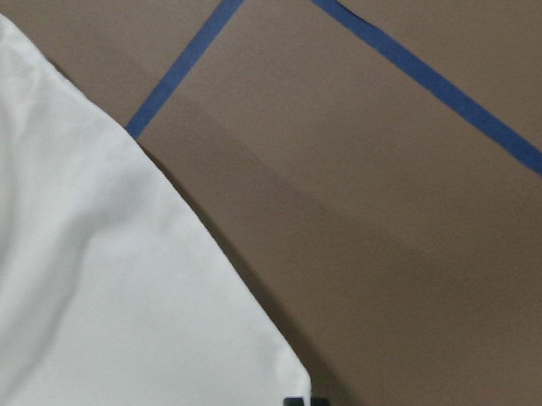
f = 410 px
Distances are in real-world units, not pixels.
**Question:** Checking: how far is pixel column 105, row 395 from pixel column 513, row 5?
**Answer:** ~11.8 inches

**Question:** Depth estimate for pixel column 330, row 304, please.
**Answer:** ~8.5 inches

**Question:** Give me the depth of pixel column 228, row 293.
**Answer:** ~8.5 inches

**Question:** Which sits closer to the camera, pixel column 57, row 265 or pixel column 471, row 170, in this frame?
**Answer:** pixel column 471, row 170

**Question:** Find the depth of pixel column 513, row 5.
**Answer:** ~8.0 inches

